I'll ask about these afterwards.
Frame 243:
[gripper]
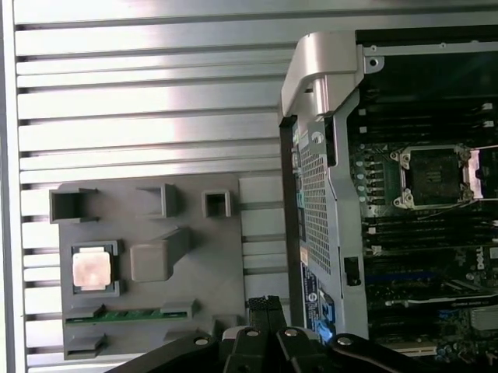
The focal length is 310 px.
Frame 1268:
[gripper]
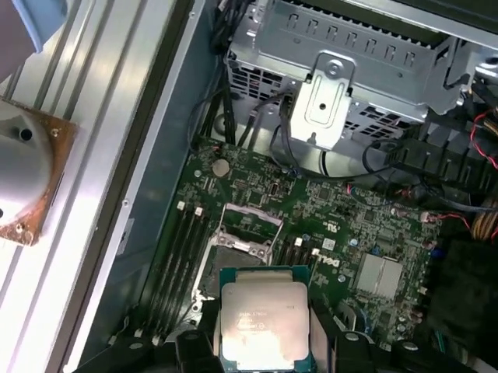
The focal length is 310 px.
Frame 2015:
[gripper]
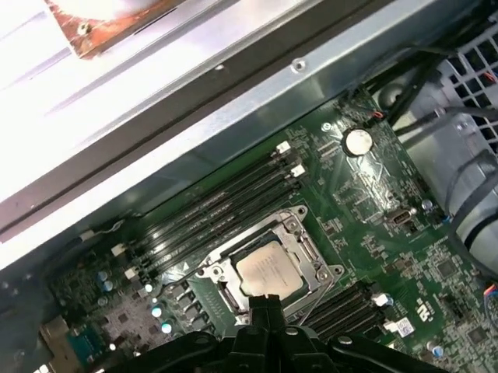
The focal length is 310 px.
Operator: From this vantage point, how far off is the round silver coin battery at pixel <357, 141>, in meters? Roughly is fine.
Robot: 0.24 m
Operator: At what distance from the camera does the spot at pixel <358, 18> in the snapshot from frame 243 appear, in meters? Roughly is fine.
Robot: 0.39 m
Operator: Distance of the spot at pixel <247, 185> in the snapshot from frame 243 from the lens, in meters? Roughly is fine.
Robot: 0.38 m
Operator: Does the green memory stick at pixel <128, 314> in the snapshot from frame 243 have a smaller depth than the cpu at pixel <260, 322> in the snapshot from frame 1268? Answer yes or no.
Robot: no
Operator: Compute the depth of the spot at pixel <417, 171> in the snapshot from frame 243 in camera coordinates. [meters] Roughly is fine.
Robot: 0.36 m
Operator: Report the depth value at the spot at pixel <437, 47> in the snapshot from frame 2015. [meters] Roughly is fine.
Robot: 0.24 m
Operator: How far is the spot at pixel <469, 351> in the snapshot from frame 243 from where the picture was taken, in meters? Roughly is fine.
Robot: 0.36 m
